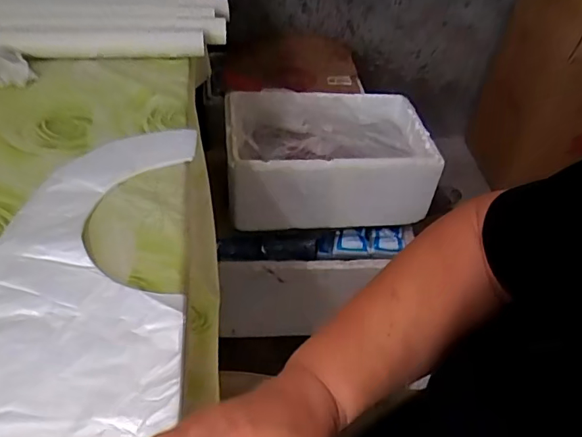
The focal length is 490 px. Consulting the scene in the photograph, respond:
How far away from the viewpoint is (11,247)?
0.465m

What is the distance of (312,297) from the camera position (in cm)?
103.8

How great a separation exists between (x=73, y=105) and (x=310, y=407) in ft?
1.676

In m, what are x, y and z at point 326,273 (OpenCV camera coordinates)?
(0.074, 0.113, 1.007)

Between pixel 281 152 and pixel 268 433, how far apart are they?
0.767 m

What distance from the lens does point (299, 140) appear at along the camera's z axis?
1026 mm

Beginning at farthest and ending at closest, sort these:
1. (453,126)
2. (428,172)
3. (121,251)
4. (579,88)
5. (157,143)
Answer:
(453,126), (579,88), (428,172), (157,143), (121,251)

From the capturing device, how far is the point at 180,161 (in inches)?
22.78

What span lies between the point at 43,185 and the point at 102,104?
0.463 feet

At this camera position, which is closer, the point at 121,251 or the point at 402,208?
the point at 121,251

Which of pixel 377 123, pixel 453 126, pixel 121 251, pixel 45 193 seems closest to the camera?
pixel 121 251

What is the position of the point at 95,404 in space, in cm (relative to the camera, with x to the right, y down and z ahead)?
(-14.7, 14.0, 37.5)

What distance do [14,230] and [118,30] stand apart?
37.2cm

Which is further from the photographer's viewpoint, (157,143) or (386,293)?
(157,143)

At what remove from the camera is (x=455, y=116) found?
1897 mm

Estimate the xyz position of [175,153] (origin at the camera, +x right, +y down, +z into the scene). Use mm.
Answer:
(-137, -77, 591)

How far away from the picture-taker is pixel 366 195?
3.185ft

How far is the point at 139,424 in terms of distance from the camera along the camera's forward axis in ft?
1.208

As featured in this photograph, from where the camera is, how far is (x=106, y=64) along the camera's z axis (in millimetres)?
704

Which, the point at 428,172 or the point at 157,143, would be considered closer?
the point at 157,143

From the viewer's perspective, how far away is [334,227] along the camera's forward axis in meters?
1.024

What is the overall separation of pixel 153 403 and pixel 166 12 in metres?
0.598

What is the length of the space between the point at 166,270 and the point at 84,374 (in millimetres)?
115
